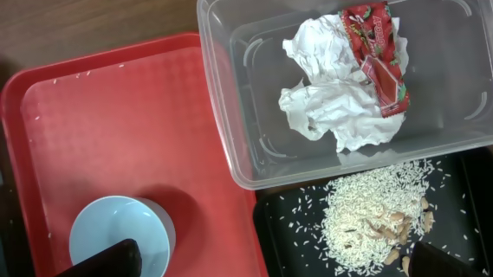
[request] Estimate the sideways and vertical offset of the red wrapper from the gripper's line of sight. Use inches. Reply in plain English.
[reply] The lateral and vertical move bringing the gripper in line with the red wrapper is 4.0 inches to the right and 3.0 inches up.
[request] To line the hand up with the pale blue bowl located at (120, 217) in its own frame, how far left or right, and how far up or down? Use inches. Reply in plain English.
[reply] In the gripper frame, pointing the fingers straight at the pale blue bowl located at (120, 217) calls for a shift of 7.9 inches to the left and 6.2 inches down.
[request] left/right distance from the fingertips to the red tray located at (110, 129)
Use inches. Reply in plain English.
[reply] The arm's lateral step to align the jaws with the red tray is 8.4 inches to the left.
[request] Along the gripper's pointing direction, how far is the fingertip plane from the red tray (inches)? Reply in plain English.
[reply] The approach depth from the fingertips to the red tray is about 10.4 inches.
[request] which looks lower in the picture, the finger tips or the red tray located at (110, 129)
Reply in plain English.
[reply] In the picture, the finger tips appear lower than the red tray located at (110, 129).
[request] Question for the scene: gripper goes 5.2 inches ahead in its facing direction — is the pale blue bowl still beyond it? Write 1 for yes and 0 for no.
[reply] 1
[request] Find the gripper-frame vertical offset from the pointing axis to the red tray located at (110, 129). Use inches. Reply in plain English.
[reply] The TCP, moving up or down in gripper coordinates to center on the red tray located at (110, 129), needs to go 2.1 inches down.
